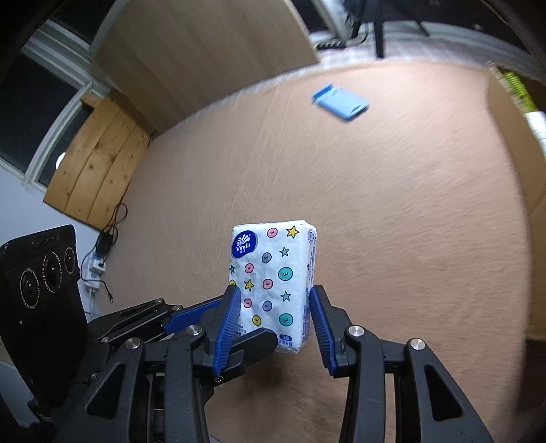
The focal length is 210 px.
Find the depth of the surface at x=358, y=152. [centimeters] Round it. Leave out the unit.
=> 18
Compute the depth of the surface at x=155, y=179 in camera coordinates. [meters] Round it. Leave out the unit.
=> 0.42
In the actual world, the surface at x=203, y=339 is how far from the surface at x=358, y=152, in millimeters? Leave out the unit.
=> 192
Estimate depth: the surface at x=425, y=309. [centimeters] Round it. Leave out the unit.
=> 11
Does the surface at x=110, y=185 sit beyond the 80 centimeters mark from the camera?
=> no
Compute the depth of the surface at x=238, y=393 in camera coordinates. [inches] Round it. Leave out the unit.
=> 6
